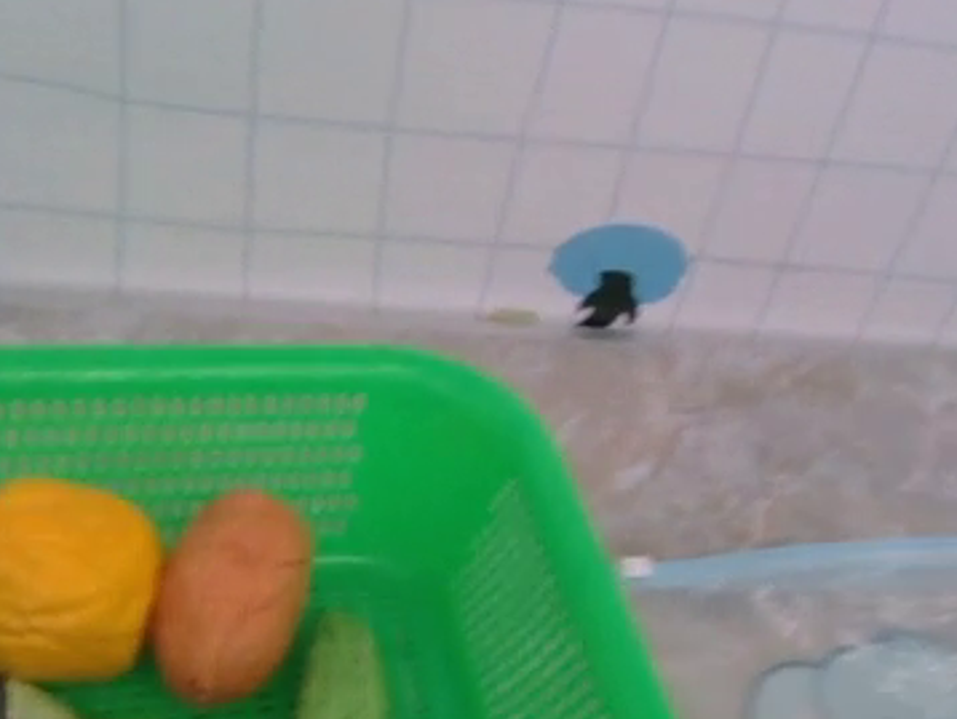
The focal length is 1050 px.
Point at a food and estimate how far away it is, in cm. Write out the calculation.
Position in the image: (54, 573)
Endpoints: (30, 677), (76, 484)
Size in pixels = √((76 - 30)² + (677 - 484)²) = 198 px
Real size ≈ 6.8 cm
Depth = focal length × real size / size in pixels = 1050 × 6.8 / 198 = 36.1 cm
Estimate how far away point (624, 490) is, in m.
0.544
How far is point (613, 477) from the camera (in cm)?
55.1
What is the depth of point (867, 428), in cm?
62.6
